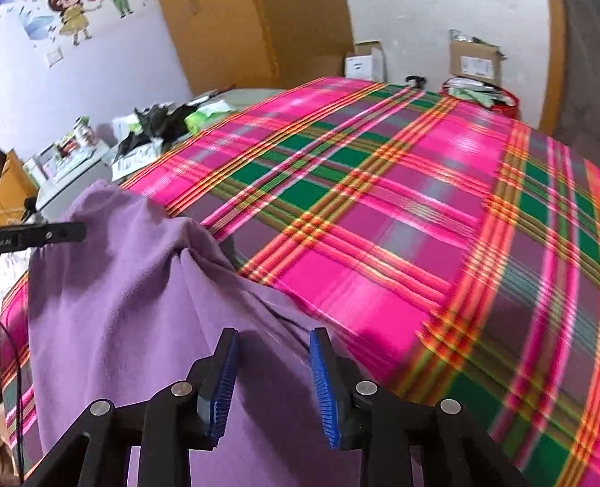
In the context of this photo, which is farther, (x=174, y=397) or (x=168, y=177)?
(x=168, y=177)

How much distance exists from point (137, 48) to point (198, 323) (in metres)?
1.736

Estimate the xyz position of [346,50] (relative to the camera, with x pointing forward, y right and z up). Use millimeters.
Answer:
(1158, 257, 986)

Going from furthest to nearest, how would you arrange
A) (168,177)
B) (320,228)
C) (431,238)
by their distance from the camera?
(168,177), (320,228), (431,238)

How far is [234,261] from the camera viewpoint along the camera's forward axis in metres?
0.208

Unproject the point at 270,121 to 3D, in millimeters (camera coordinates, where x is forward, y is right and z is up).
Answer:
(391, -42, 186)

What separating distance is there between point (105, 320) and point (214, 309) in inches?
2.96

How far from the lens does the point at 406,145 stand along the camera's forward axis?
0.949 feet

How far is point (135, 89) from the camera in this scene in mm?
1222

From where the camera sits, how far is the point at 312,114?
38.6cm

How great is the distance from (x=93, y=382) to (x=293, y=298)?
0.455ft

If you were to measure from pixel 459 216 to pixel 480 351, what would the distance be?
11.6cm

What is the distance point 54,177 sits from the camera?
0.880m

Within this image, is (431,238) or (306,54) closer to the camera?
(431,238)

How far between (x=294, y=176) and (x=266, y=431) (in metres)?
0.228

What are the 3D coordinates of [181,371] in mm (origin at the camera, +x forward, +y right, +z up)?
(124, -61, -66)

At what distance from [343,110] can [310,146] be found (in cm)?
12.3

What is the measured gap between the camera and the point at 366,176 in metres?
0.257

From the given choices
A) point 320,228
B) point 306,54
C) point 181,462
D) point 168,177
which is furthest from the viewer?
point 306,54

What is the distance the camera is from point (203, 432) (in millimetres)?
59

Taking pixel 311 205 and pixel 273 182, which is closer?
pixel 311 205

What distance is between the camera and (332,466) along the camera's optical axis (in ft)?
0.287

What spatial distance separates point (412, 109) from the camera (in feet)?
1.188
